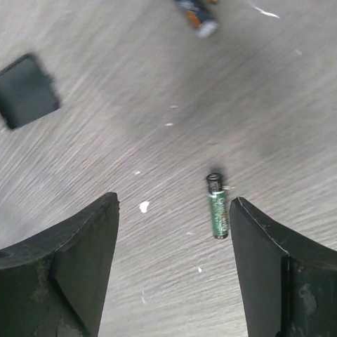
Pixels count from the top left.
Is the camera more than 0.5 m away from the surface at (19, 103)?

no

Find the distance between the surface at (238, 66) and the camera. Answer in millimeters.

151 mm

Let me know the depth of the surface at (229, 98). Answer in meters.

0.160 m

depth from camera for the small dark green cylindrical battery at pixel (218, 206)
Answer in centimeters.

18.4 cm

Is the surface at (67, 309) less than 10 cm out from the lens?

yes

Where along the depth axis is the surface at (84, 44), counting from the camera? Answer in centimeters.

18.2 cm

